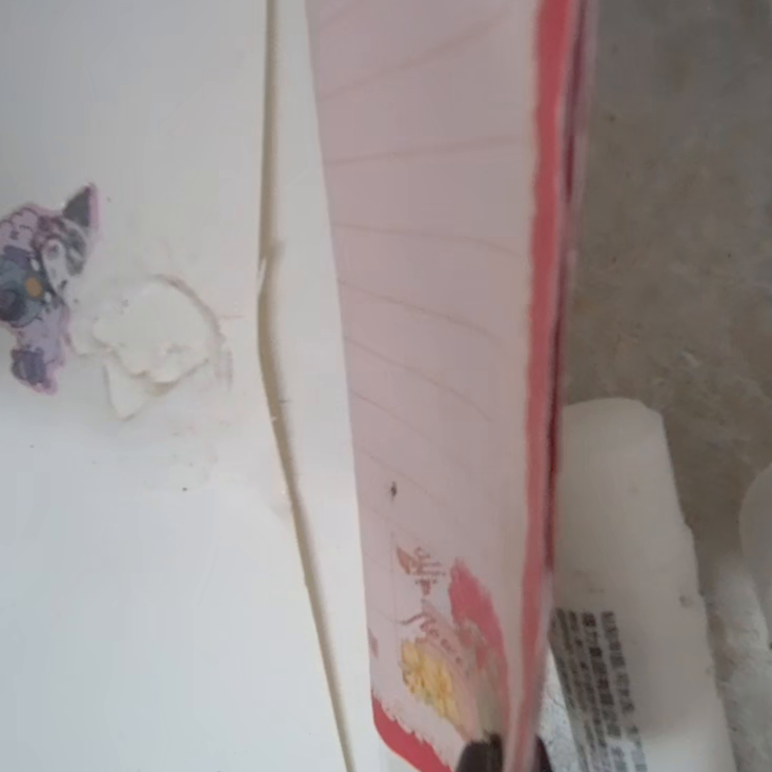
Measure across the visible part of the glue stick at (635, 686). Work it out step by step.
True size: about 2.4 cm
Edge pixels: (562, 700), (715, 671)
Size in the image = sqrt((715 - 562)^2 + (700 - 671)^2) = 156 px
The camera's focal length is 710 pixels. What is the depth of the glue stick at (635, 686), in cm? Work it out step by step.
Distance = focal length * true size / size in the image = 710 * 2.4 / 156 = 10.9 cm
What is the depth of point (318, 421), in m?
0.132
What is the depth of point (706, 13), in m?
0.103
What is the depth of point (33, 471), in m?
0.150
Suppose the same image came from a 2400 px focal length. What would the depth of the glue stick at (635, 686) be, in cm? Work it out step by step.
Distance = focal length * true size / size in the image = 2400 * 2.4 / 156 = 36.9 cm
